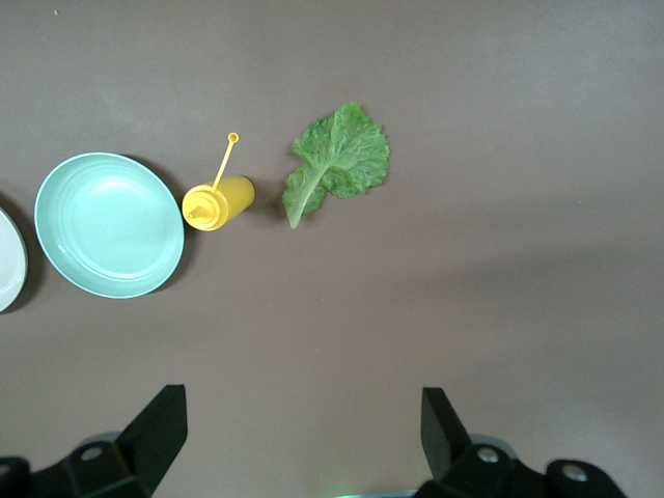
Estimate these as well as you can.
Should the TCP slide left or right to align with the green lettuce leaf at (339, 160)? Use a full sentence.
The green lettuce leaf at (339, 160) lies to the gripper's right.
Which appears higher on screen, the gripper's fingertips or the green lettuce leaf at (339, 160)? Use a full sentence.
The green lettuce leaf at (339, 160) is higher in the image.
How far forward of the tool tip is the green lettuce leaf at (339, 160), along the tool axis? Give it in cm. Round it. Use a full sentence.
Measured along the approach axis, the fingertips are short of the green lettuce leaf at (339, 160) by 36 centimeters.
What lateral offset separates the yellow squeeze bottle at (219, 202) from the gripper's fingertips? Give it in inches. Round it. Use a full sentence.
The left/right gap between the gripper fingers and the yellow squeeze bottle at (219, 202) measures 4 inches left.
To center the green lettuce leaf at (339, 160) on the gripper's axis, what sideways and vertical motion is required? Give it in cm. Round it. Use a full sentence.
In the gripper's frame, pointing the fingers straight at the green lettuce leaf at (339, 160) calls for a shift of 2 centimeters right and 13 centimeters up.
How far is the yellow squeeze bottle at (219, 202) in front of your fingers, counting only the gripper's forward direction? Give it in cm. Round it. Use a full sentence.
Counting only the direction the gripper points, the yellow squeeze bottle at (219, 202) is ahead of the jaw tips by 25 centimeters.
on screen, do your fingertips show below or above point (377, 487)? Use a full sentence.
The fingertips appear above point (377, 487) in the picture.
